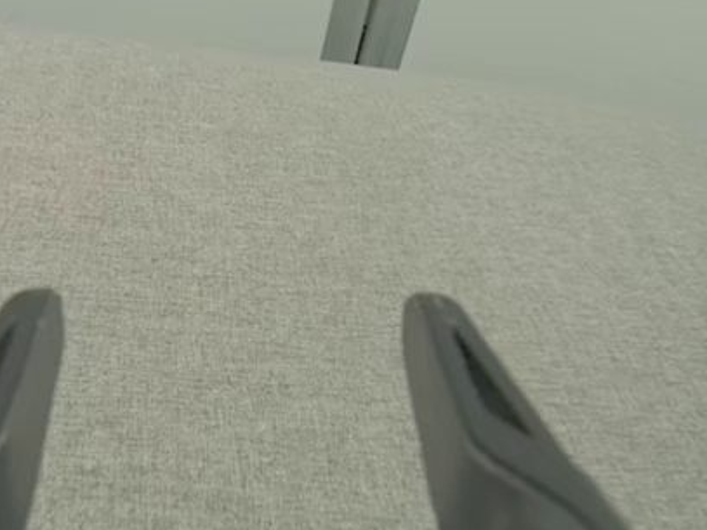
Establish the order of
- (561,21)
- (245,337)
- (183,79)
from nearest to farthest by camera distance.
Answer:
(245,337) < (183,79) < (561,21)

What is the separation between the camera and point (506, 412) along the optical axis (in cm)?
9.1

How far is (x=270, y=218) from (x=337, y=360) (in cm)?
7.3

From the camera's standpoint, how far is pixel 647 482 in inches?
9.79

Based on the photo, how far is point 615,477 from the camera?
246 mm

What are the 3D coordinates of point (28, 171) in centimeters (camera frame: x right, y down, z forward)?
(-11.7, -3.5, 29.4)

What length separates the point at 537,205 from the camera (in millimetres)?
358

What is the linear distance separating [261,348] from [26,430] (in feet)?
0.542

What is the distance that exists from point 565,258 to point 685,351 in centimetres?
5.3

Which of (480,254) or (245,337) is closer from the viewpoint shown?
(245,337)

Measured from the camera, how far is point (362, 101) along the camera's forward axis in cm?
41.7

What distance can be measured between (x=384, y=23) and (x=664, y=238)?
1.552ft

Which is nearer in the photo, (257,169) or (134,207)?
(134,207)

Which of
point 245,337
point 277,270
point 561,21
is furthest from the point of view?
point 561,21

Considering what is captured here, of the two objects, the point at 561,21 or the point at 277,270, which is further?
the point at 561,21

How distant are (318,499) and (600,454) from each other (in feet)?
0.282

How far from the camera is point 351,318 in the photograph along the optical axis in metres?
0.271

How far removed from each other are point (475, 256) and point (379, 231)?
35mm

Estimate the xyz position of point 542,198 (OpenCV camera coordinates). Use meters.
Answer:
(0.076, -0.027, 0.364)

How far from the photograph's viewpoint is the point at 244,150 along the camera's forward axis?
0.340 metres

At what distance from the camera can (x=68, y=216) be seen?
10.91 inches

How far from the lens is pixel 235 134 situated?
13.88 inches

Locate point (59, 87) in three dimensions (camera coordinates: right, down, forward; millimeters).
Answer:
(-128, -78, 357)
